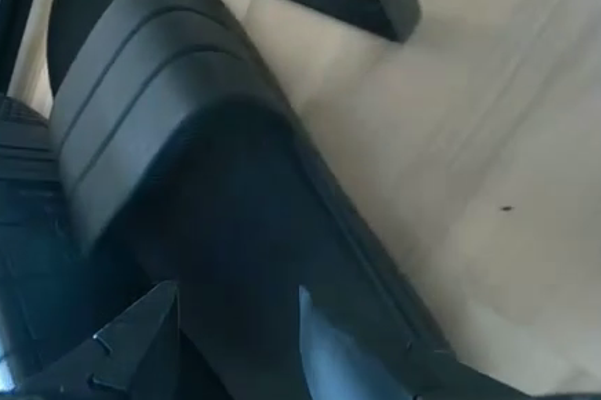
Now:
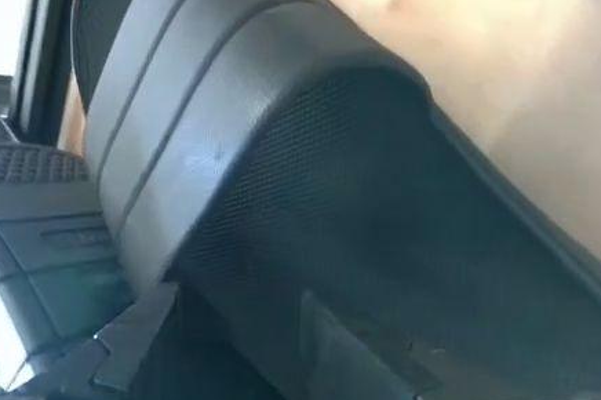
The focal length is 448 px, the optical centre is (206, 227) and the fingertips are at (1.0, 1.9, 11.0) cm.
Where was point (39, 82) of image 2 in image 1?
out of view
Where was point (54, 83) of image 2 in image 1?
[6, 49]
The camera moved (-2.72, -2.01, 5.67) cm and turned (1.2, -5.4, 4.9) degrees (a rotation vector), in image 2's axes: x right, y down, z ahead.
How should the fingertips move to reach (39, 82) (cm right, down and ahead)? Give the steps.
In image 1: out of view, so can't triangulate
Depth by eye ~ 22.0 cm
Right of the camera = (x - centre x) * depth / focal length = (39 - 206) * 22.0 / 448 = -8.2 cm
Down from the camera = (y - centre y) * depth / focal length = (82 - 227) * 22.0 / 448 = -7.1 cm
Offset = (right, down, depth) - fingertips = (-8.2, -7.1, 22.0) - (1.0, 1.9, 11.0) = (-9.2, -9.0, 11.0) cm
Between the fingers? no
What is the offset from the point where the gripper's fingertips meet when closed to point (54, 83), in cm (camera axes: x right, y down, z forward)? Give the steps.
In image 1: (6, 49)
Lens distortion: small, but the parallax is too slight for a reliable depth
Depth by eye ~ 22.3 cm
Right of the camera = (x - centre x) * depth / focal length = (54 - 206) * 22.3 / 448 = -7.6 cm
Down from the camera = (y - centre y) * depth / focal length = (83 - 227) * 22.3 / 448 = -7.2 cm
Offset = (right, down, depth) - fingertips = (-7.6, -7.2, 22.3) - (1.0, 1.9, 11.0) = (-8.6, -9.1, 11.3) cm
Between the fingers? no
